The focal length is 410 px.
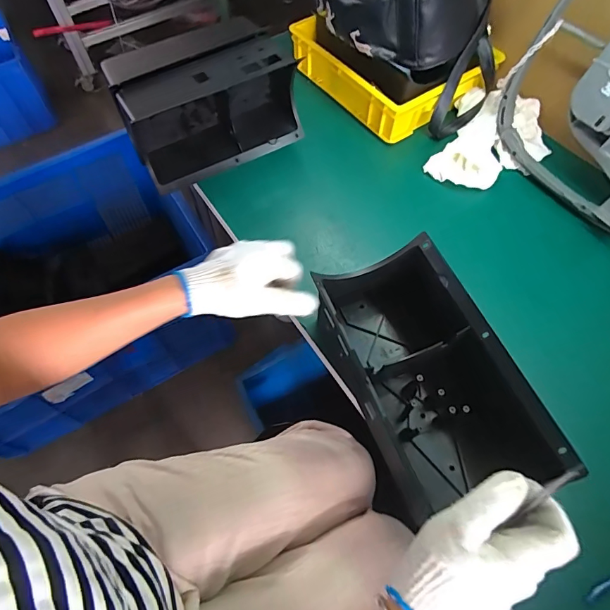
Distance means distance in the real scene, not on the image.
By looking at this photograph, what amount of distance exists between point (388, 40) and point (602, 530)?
73.0cm

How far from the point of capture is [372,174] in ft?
2.498

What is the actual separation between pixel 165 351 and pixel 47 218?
61.3 cm

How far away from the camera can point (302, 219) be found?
70.7 cm

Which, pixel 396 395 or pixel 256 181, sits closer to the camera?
pixel 396 395

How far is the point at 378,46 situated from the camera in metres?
0.698

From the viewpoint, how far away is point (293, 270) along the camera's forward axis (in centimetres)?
46.1

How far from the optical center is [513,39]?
738 mm

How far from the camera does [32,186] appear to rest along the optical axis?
1.131m

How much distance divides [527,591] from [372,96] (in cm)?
72.9

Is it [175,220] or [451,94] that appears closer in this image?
[451,94]

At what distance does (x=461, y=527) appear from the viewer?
1.070 feet

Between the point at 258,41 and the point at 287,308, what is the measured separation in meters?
0.524

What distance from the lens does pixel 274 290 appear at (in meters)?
0.441

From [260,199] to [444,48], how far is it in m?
0.390

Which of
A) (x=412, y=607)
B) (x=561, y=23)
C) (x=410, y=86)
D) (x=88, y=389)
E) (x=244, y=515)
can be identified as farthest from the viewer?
(x=88, y=389)

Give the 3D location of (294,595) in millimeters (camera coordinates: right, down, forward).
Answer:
(-14, 302, 445)

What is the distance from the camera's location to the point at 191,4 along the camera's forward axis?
1963 millimetres

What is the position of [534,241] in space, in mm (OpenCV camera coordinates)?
(359, -103, 686)

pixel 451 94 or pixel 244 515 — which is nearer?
pixel 244 515

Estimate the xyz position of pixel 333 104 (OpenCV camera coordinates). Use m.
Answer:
(0.053, -0.402, 0.816)

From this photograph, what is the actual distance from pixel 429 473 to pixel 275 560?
8.22 inches

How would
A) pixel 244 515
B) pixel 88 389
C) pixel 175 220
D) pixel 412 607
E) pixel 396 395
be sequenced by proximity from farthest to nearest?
pixel 175 220 > pixel 88 389 > pixel 396 395 > pixel 244 515 > pixel 412 607
